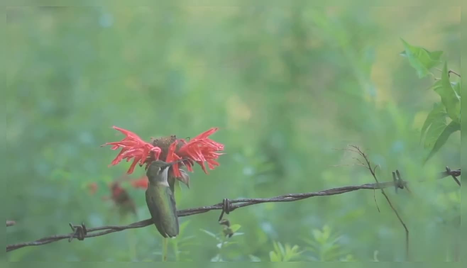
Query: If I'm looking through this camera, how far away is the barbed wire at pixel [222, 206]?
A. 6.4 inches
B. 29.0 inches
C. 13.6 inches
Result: B
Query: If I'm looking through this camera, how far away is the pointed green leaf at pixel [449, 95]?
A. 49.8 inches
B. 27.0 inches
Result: B
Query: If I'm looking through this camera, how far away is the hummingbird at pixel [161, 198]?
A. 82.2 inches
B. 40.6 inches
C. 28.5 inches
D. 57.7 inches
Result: C
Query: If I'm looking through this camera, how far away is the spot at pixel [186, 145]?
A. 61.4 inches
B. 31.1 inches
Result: B
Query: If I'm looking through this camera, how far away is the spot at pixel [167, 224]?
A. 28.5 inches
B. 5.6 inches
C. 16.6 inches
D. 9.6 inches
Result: A
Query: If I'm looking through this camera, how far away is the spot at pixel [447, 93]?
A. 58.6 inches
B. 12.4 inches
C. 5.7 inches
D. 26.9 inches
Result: D
